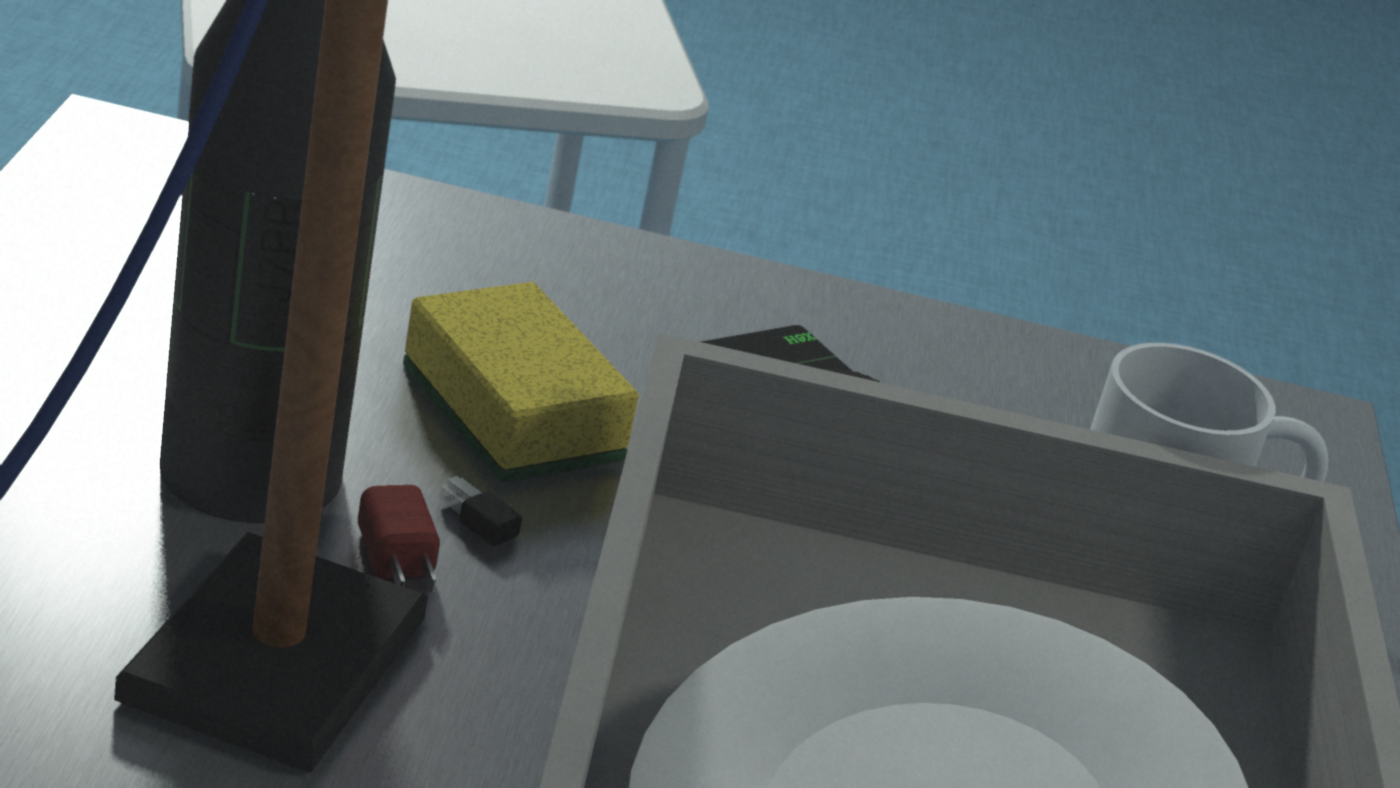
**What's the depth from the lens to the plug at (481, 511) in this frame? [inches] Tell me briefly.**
About 38.7 in.

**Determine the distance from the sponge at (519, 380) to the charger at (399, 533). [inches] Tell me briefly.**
The distance is about 4.5 in.

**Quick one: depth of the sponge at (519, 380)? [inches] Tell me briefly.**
40.4 in, roughly.

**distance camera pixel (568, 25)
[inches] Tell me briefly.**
Around 83.0 in.

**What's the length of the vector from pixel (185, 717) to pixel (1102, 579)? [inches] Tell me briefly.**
Just about 15.8 in.

